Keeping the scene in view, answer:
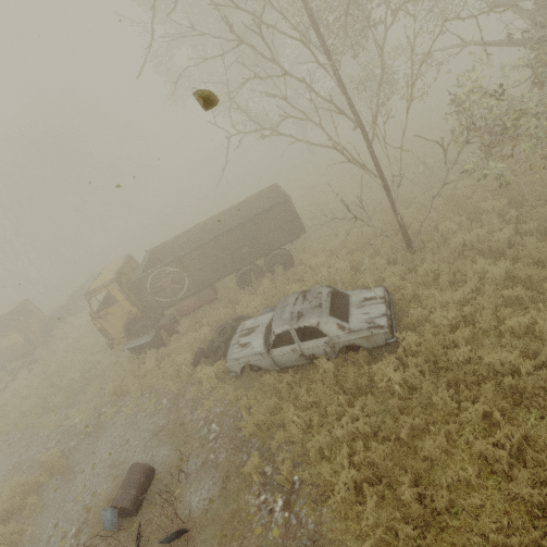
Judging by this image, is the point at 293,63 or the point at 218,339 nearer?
the point at 218,339

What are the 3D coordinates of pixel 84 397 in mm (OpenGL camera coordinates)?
(-6463, -4242, -12571)

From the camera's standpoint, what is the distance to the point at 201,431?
8.52m

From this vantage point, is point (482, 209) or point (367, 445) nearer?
point (367, 445)

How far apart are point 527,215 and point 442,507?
740 centimetres

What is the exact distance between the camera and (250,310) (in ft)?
36.5

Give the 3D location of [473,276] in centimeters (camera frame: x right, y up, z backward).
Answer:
(473, -7, -791)

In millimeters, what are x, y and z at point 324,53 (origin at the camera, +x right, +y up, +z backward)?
(1143, 4867, -7493)

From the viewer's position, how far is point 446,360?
21.1 feet

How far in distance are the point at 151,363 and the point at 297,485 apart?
6724mm

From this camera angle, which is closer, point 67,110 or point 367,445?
point 367,445

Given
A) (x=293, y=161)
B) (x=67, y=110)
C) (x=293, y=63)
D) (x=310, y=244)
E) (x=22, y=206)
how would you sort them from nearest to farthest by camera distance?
(x=310, y=244) < (x=293, y=63) < (x=293, y=161) < (x=22, y=206) < (x=67, y=110)

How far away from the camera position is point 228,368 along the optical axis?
9008 mm

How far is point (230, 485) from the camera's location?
6954 millimetres

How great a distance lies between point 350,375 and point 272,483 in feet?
7.99

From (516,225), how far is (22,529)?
47.3 feet

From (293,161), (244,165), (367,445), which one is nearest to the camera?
(367,445)

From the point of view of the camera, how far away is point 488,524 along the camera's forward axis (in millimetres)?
4388

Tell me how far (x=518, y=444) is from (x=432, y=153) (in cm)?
1267

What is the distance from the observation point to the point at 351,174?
1829cm

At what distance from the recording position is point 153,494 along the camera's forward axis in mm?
7703

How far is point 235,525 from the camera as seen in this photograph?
6258 millimetres

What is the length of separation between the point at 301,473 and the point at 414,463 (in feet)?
6.50
